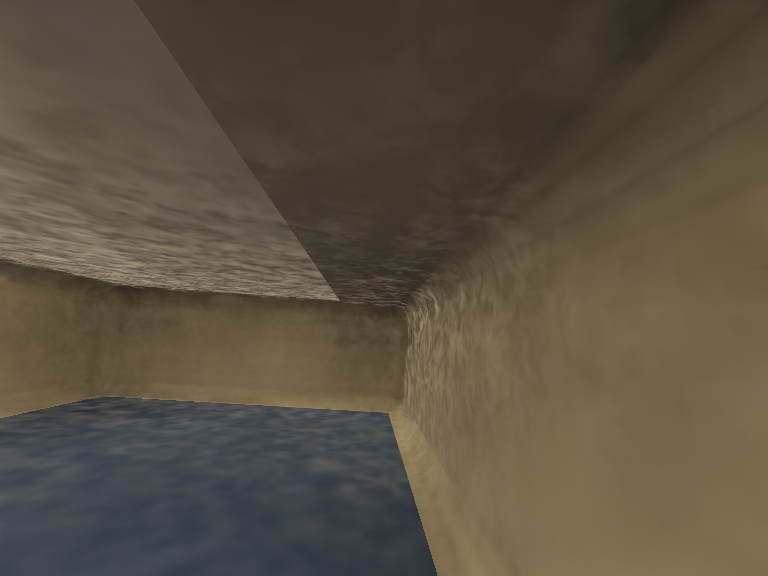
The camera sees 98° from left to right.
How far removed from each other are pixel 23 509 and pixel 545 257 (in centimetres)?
65.5

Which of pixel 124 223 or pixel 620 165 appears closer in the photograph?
pixel 620 165

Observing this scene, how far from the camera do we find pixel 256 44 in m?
0.137

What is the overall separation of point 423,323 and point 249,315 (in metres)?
0.649

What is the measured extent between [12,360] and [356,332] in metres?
0.886

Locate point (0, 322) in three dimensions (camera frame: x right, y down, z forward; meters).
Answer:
(-0.903, 0.081, 0.781)

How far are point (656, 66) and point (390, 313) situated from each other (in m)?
1.057

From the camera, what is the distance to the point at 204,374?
111.1 cm

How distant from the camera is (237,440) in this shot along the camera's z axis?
0.709m

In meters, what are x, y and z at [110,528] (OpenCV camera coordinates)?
(-0.312, 0.275, 0.379)

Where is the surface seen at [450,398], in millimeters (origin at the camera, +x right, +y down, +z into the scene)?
(105, 175, 526)

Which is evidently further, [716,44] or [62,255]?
[62,255]

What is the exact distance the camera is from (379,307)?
3.784ft

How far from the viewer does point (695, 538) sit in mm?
137

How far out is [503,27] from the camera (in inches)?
4.82

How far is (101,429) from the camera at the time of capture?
720 millimetres

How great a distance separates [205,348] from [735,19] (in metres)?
1.278

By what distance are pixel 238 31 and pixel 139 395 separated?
1.260 meters

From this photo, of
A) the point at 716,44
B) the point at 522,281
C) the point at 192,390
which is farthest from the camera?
the point at 192,390

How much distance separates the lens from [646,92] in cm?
14.1

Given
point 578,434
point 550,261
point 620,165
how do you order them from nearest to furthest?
point 620,165 → point 578,434 → point 550,261

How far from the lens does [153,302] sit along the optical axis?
1136 millimetres

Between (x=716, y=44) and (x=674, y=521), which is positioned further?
(x=674, y=521)
